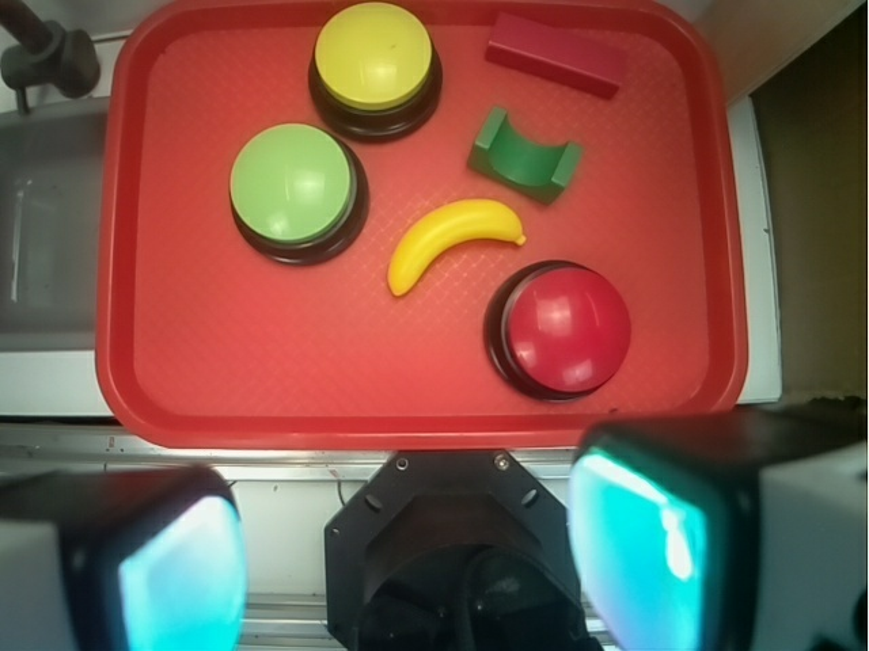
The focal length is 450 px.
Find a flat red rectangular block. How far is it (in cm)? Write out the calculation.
Location: (557, 54)
Edge pixels: (490, 32), (623, 76)
Span in the image = sqrt((623 - 490)^2 + (76 - 32)^2) = 140 px
Real span: about 9.3 cm
Distance = focal length * real span / span in the image = 450 * 9.3 / 140 = 29.9 cm
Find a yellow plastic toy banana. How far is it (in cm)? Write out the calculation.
Location: (448, 240)
Edge pixels: (389, 264), (515, 211)
Span in the image = sqrt((515 - 389)^2 + (264 - 211)^2) = 137 px
Real span: about 8.4 cm
Distance = focal length * real span / span in the image = 450 * 8.4 / 137 = 27.6 cm
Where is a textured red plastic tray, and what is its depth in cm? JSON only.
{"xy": [177, 366], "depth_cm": 28.0}
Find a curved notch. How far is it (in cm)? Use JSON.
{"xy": [526, 152], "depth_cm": 28.1}
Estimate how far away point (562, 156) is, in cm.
26.2
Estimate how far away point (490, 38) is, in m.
0.285
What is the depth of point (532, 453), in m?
0.282
